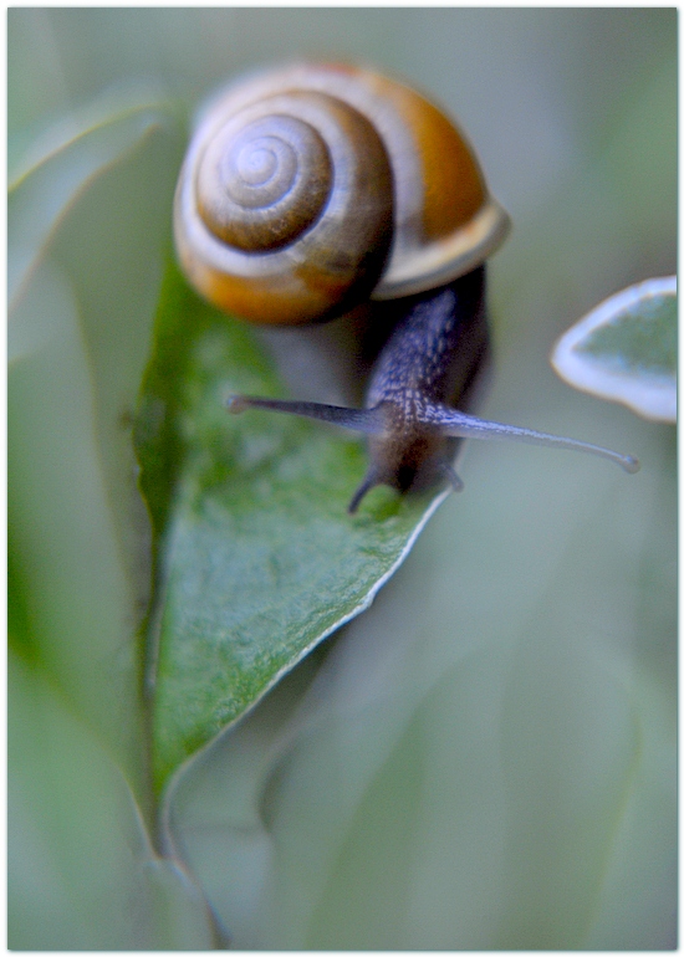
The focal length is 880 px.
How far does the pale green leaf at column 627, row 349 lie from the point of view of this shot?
About 5.8 cm
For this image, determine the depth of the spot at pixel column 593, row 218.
About 6.4 cm
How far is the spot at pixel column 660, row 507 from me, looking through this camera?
About 5.9 cm
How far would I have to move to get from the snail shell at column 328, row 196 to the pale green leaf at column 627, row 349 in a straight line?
About 2.2 cm
